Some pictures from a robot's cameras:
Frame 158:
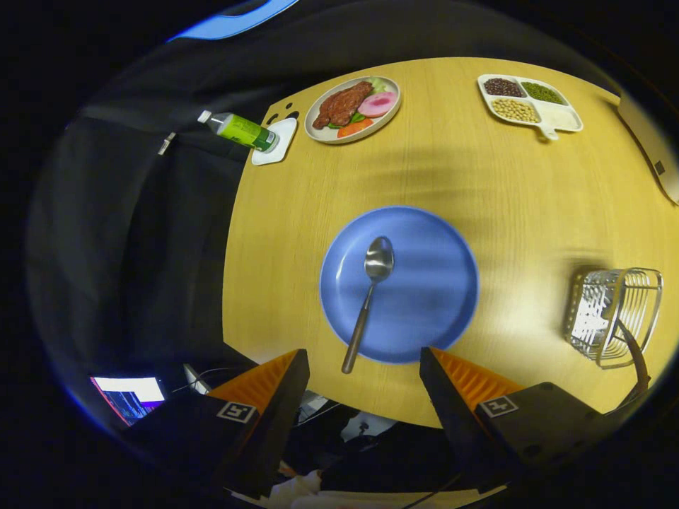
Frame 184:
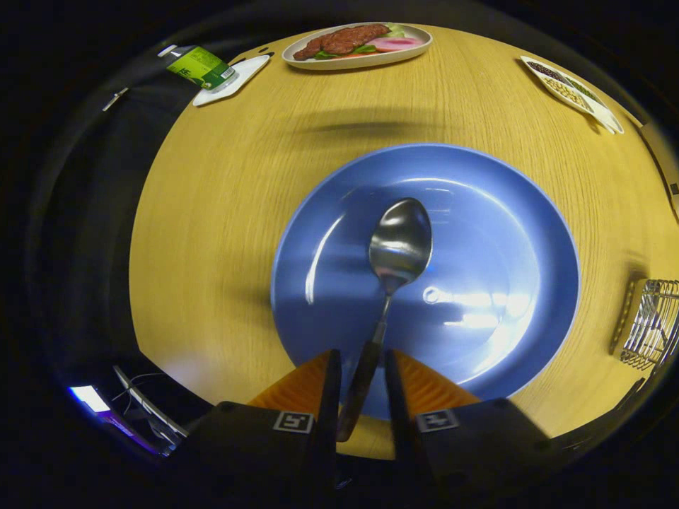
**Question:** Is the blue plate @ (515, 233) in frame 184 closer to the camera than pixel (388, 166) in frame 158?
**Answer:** Yes.

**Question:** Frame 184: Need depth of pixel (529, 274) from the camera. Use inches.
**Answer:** About 4.8 inches.

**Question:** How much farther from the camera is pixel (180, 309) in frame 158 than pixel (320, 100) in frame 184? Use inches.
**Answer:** 20.1 inches.

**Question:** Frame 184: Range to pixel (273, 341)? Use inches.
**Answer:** About 7.2 inches.

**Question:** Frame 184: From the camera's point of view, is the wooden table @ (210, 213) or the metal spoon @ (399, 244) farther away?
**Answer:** The wooden table.

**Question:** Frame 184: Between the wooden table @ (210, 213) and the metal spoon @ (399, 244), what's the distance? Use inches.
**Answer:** About 7.7 inches.

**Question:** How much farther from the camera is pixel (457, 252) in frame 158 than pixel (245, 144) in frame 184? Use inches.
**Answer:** 1.3 inches.

